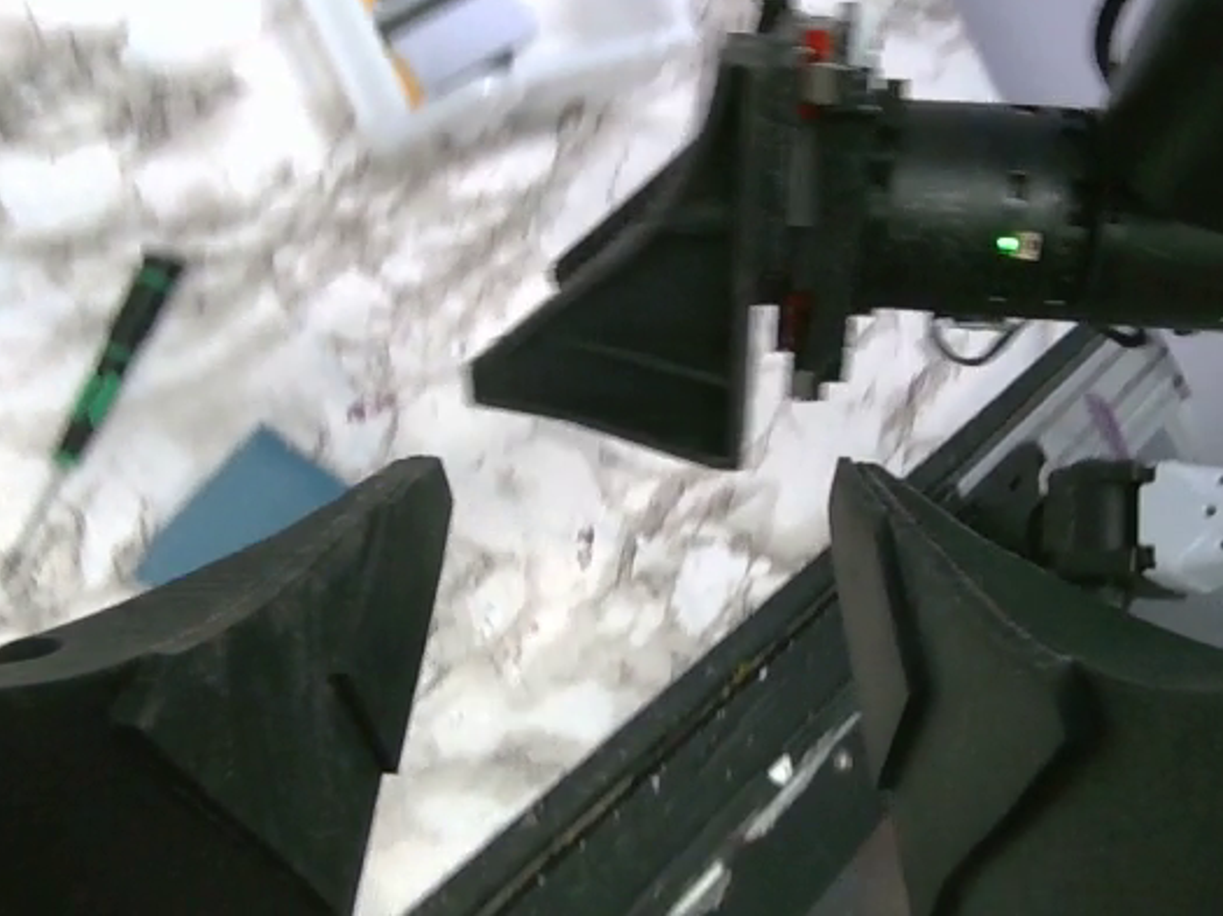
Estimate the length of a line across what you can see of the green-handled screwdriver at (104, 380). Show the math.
Physical span ≈ 14.5 cm
Edges: (6, 577), (167, 256)
Apparent span = √((167 − 6)² + (577 − 256)²) = 359 px
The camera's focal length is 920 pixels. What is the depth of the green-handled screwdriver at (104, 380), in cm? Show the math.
Depth = focal length × physical span / apparent span = 920 × 14.5 / 359 = 37.2 cm
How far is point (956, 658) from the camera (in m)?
0.086
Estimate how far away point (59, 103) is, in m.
0.404
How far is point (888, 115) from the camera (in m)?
0.227
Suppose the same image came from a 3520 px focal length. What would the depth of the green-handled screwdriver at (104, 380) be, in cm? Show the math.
Depth = focal length × physical span / apparent span = 3520 × 14.5 / 359 = 142.2 cm
